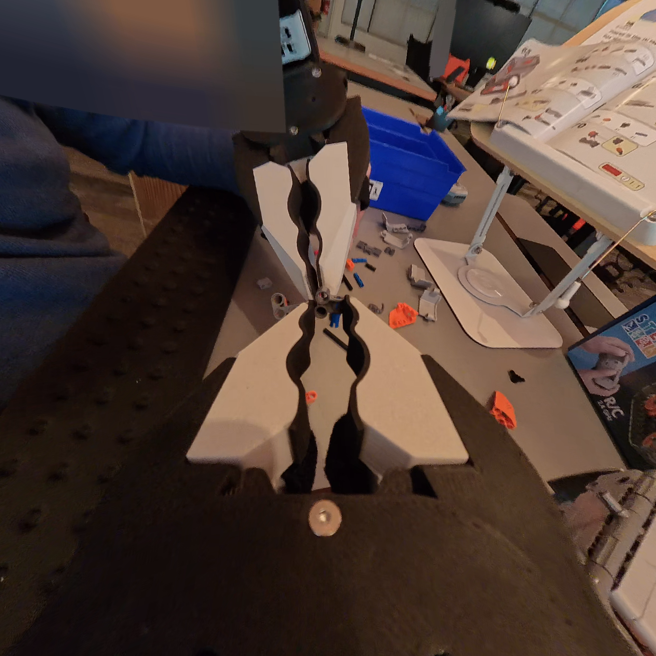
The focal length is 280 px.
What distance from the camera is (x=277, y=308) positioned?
283 millimetres

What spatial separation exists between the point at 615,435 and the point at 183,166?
56.2 centimetres

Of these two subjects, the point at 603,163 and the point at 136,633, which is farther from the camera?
the point at 603,163

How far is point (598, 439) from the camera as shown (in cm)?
29.3

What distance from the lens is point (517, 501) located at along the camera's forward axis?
0.056 metres

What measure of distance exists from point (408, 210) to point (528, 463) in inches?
20.52

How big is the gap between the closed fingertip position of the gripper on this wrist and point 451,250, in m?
0.398

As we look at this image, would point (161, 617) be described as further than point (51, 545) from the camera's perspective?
No

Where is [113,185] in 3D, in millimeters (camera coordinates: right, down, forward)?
(-1255, -837, 1612)

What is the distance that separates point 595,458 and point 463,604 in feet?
1.165

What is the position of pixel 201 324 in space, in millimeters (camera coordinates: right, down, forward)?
(-108, -3, 235)

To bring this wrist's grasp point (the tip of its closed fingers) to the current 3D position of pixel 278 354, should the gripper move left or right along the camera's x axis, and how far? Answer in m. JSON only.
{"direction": "left", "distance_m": 0.017}

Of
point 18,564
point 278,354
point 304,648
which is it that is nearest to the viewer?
point 304,648

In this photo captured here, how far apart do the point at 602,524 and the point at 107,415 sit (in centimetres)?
26.3

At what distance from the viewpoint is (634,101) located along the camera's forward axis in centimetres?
26.9

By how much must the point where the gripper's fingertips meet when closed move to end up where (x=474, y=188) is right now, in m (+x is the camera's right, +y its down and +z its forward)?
(0.400, -0.366, 0.598)

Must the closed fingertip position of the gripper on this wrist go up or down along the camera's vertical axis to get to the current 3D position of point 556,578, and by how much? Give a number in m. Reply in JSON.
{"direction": "down", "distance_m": 0.057}

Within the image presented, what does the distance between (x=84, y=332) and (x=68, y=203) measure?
0.355 feet

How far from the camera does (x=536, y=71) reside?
1.128 ft

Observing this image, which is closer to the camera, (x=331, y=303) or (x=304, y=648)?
(x=304, y=648)

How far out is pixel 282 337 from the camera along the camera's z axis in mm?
103

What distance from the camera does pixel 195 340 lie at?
8.80 inches

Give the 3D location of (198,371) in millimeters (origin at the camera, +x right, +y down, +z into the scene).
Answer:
(-101, 34, 214)

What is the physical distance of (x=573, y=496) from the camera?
178 millimetres

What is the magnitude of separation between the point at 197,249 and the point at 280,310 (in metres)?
0.108

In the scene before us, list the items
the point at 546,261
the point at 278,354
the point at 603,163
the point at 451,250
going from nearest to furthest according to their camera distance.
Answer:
the point at 278,354, the point at 603,163, the point at 451,250, the point at 546,261

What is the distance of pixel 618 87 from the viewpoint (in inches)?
11.06
